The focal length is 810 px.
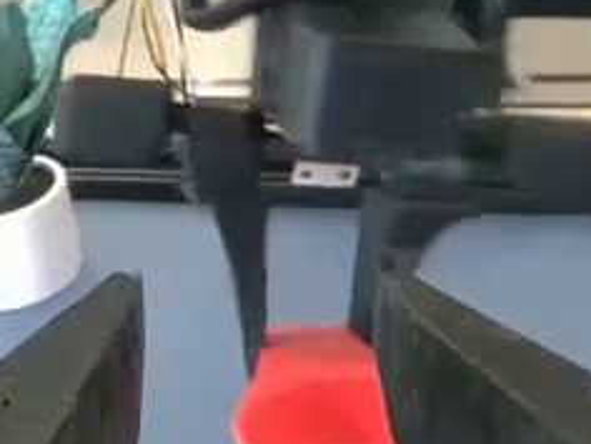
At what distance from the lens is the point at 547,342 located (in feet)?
1.689

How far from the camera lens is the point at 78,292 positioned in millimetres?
572

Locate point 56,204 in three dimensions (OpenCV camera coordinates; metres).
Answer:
(-0.169, -0.012, 0.557)

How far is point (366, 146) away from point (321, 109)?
0.66 inches

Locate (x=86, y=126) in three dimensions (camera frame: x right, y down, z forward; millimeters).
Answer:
(-69, -31, 260)

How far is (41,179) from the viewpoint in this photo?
0.573m

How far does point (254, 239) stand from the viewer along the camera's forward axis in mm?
280

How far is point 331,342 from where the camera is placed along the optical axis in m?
0.317

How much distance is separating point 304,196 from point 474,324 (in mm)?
559

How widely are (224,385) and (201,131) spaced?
259mm

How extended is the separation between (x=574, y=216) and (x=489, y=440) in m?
0.576

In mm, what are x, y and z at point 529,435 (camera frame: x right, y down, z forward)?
(19, 17, 71)

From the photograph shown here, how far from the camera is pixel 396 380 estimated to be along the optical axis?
99mm

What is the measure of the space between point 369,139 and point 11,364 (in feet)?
0.532

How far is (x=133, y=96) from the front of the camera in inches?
10.39

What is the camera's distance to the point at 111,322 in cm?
8.7

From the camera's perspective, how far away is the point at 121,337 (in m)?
0.085
